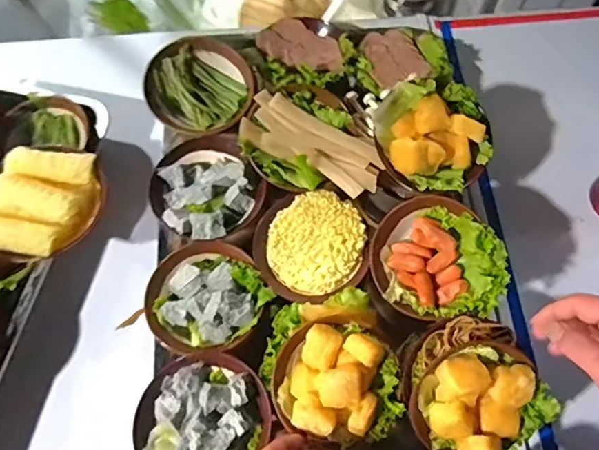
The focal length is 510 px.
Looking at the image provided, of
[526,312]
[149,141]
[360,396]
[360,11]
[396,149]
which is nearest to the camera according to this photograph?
[360,396]

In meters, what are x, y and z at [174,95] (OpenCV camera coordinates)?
(-0.156, -0.164, 0.663)

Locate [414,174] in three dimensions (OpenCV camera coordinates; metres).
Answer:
(0.132, -0.057, 0.567)

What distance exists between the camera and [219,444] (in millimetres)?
529

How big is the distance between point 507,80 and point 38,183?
64.5 cm

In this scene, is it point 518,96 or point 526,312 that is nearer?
point 526,312

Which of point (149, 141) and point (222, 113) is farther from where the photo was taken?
point (149, 141)

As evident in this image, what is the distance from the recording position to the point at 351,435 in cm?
51.8

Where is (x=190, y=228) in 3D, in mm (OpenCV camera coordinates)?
(-127, 4, 625)

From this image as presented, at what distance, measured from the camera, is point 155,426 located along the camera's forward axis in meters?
0.56

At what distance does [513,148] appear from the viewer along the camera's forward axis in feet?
2.45

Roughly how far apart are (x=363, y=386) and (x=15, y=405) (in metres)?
0.55

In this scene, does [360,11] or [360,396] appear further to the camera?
[360,11]

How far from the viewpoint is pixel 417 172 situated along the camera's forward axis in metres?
0.56

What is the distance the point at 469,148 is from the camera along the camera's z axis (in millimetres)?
572

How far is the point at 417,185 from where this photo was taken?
1.879 ft

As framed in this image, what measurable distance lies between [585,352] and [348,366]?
0.730ft

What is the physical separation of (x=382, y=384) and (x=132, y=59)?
0.57m

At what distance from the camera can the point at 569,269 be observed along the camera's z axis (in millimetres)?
637

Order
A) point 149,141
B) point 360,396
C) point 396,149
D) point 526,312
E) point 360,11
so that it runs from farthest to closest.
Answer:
point 360,11 > point 149,141 > point 526,312 > point 396,149 > point 360,396

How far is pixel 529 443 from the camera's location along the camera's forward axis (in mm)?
574

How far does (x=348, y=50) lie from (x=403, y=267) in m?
0.33

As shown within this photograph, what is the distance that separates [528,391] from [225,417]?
31.1 cm
